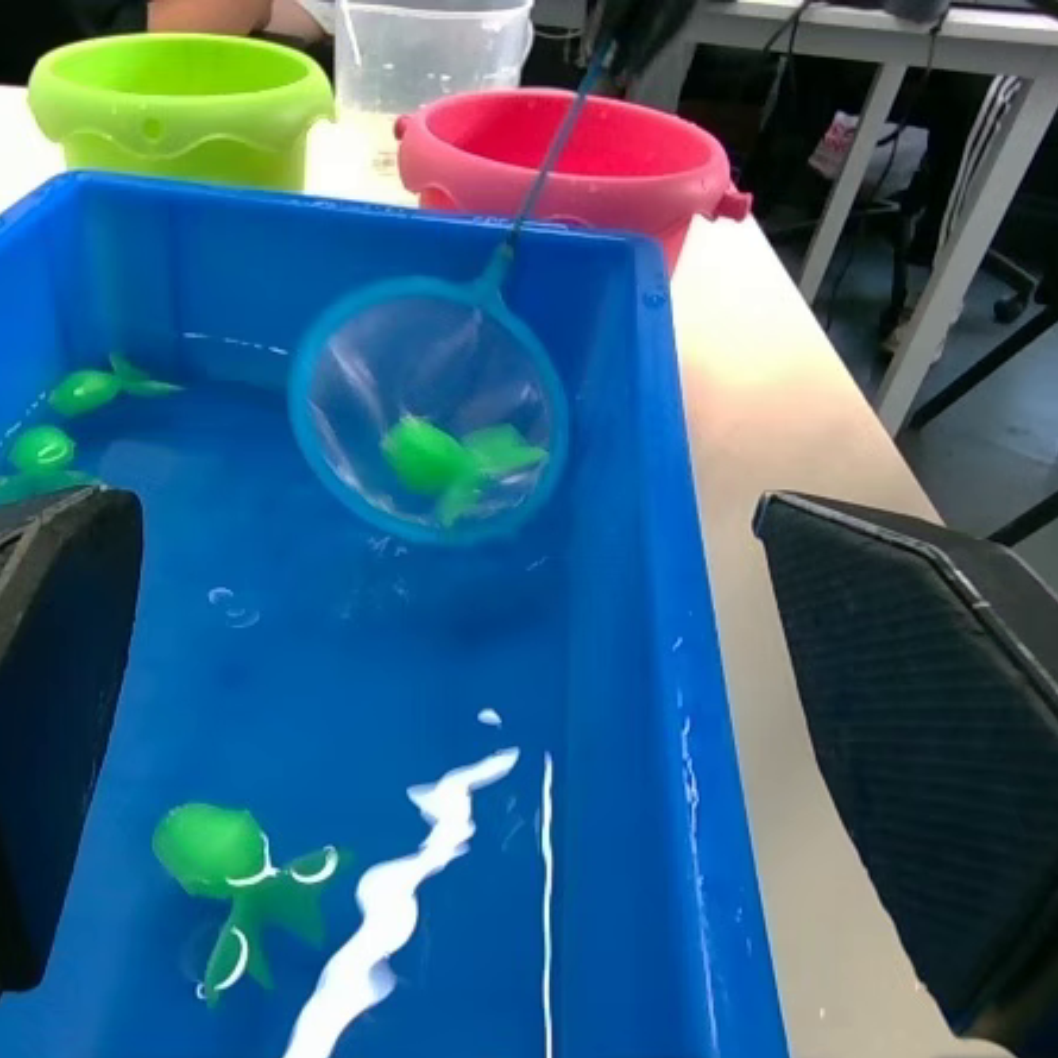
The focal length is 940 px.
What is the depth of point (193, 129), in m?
0.322
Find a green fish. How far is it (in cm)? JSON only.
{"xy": [215, 849], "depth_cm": 16.7}
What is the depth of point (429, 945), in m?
0.170
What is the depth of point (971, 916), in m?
0.065
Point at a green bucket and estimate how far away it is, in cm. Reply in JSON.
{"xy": [203, 124], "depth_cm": 32.2}
